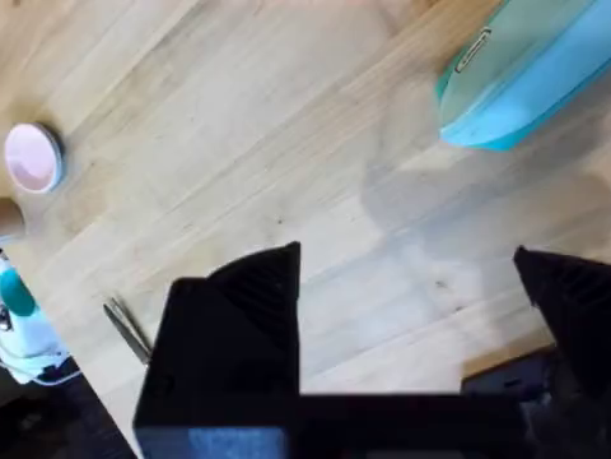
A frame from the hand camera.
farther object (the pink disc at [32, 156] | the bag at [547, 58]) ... The pink disc.
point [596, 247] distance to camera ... 36 cm.
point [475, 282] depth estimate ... 40 cm.
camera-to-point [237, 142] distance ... 45 cm.
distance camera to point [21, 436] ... 179 cm.
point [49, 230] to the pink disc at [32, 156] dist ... 9 cm.
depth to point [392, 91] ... 39 cm.
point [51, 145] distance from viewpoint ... 53 cm.
